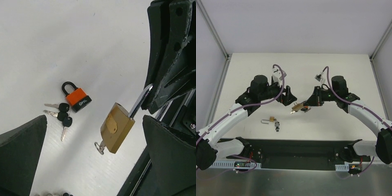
Q: Estimate the true distance between the orange-and-black padlock at (77, 97) and the point at (65, 11). Give it in mm. Just the number.
A: 252
Q: From where this photo was taken, how far away is the orange-and-black padlock at (77, 97), in mm? Just the number.
A: 358
Q: Quick one: depth of the point at (194, 93), in mm? Just the number.
A: 512
